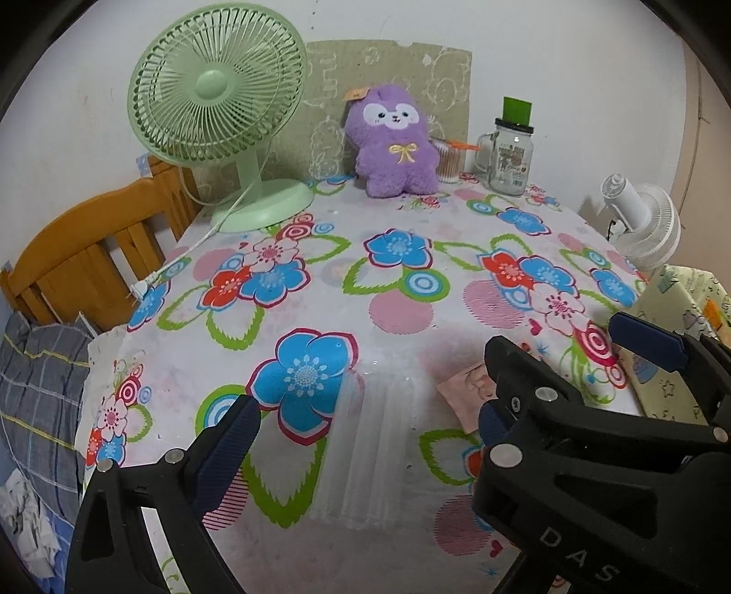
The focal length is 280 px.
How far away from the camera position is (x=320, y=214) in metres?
0.374

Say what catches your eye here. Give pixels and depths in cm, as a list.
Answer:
- pack (466, 393): 17.1 cm

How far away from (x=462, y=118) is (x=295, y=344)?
0.543 meters

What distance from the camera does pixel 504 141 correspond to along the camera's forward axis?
36.9 cm

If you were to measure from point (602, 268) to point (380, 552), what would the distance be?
40.5cm

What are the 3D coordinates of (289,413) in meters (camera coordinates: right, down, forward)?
(-0.052, 0.062, 0.173)

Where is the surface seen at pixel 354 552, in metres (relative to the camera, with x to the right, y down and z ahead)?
(-0.007, 0.124, 0.112)

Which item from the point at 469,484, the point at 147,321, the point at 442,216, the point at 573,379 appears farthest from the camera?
the point at 442,216

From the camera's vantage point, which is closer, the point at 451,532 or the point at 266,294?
the point at 451,532

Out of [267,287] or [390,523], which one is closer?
[390,523]

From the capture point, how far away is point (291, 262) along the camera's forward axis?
29.2 cm

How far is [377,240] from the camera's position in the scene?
31.5cm

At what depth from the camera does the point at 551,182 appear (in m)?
0.562

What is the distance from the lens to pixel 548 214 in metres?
0.385

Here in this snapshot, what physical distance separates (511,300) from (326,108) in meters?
0.446

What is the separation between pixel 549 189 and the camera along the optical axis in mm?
575

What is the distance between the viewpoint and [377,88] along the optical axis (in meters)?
0.373

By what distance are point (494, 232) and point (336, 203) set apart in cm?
23.3
